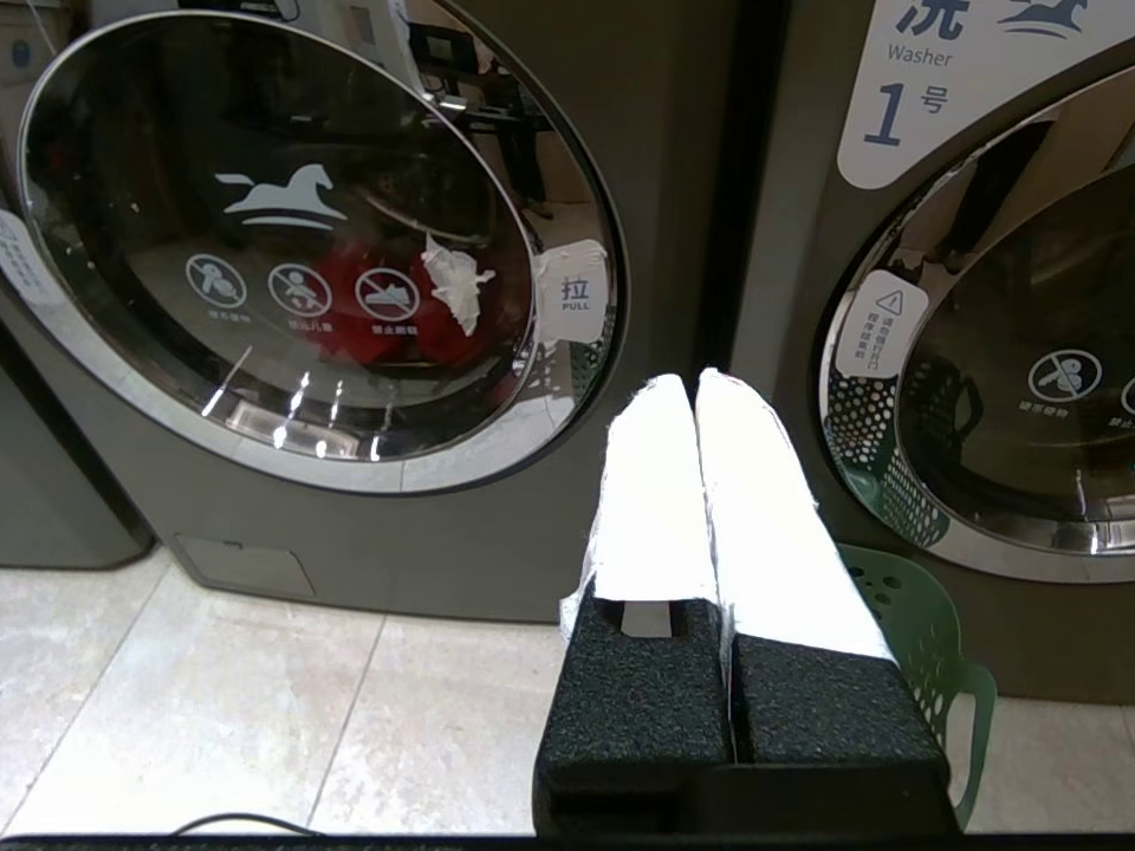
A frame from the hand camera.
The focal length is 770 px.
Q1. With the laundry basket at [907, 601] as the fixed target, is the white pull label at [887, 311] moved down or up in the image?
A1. down

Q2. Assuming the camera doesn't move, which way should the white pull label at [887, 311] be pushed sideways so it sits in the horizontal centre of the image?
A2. left

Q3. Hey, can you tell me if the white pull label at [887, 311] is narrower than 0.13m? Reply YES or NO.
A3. YES

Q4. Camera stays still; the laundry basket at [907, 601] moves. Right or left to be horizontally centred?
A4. left

